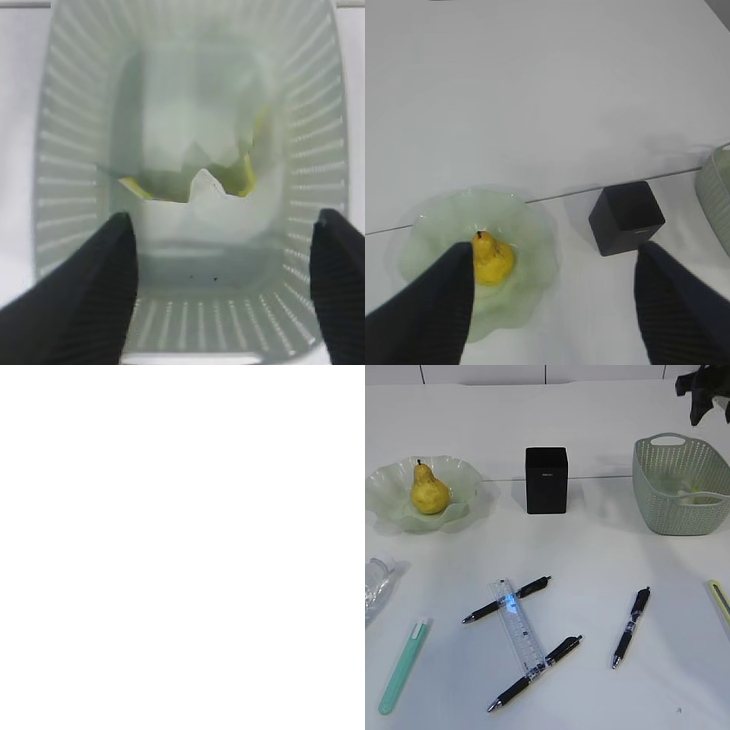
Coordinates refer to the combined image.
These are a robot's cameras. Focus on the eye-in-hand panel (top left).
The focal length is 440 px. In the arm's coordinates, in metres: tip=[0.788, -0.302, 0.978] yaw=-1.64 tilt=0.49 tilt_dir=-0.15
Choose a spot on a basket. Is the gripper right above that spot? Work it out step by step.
Basket: pixel (72, 157)
Going straight down, the gripper lands at: (204, 184)
Error right in the picture: about -0.079 m
Error up in the picture: about 0.020 m
Picture right, in the arm's axes = (cos(yaw), sin(yaw)) = (cos(-1.64), sin(-1.64)) = (-0.069, -0.998)
Picture up, in the arm's axes = (-sin(yaw), cos(yaw)) = (0.998, -0.069)
Move = error right * picture right + error up * picture up = -0.079 * (-0.069, -0.998) + 0.020 * (0.998, -0.069) = (0.025, 0.077) m
Target = tip + move = (0.788, -0.302) + (0.025, 0.077) = (0.813, -0.225) m
Distance to move = sqrt(0.025^2 + 0.077^2) = 0.081 m
Lined up (within 0.02 m)? 0.081 >= 0.02, so no
